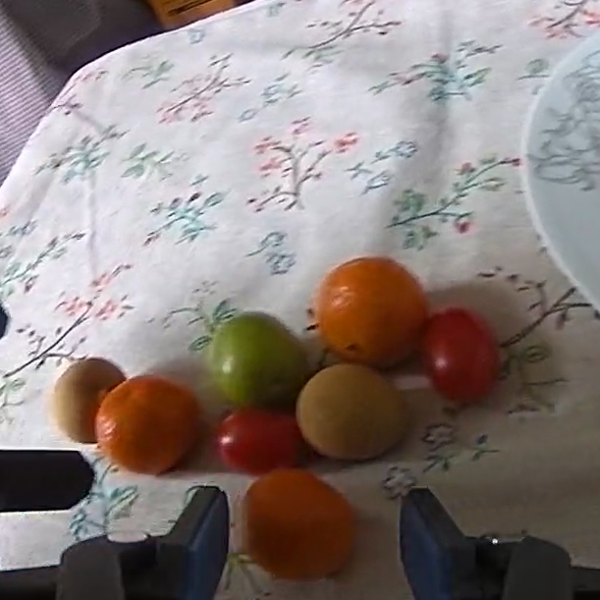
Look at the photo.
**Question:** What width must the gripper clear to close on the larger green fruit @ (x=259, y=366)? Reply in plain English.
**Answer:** Somewhere near 3.0 cm.

